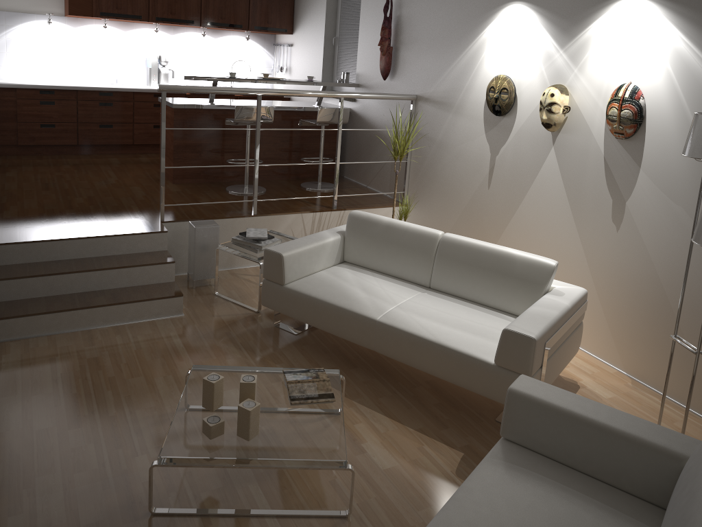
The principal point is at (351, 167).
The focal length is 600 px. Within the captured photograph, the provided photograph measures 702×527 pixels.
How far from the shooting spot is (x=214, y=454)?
2.33 meters

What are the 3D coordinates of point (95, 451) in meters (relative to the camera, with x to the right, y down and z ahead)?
(-1.14, 1.26, 2.68)

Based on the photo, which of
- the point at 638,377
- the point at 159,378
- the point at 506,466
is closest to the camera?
the point at 506,466

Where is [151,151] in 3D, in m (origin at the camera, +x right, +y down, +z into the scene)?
(-2.47, -0.19, 7.44)

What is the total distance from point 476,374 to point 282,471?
40.8 inches

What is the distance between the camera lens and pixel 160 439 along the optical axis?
279 cm

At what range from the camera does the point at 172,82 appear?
799 centimetres

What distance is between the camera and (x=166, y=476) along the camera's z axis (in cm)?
255

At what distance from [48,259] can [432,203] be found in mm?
3100

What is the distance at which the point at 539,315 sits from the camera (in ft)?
10.0

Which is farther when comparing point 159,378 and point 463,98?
point 463,98

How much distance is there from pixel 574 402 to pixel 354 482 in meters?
0.91

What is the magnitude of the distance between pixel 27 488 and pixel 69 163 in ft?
15.2

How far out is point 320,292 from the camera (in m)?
3.64

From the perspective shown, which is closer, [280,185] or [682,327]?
[682,327]

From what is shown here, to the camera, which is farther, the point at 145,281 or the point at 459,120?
the point at 459,120

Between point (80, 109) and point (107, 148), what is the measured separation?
21.8 inches

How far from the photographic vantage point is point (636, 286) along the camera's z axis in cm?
363

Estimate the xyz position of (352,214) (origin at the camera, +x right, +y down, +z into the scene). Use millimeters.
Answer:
(7, 331, 4221)

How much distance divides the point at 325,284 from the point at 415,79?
250cm

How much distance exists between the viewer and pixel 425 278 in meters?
3.82

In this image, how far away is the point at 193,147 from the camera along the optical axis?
5.94 m

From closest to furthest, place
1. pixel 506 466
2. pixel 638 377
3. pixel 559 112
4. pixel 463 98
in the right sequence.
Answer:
pixel 506 466 → pixel 638 377 → pixel 559 112 → pixel 463 98
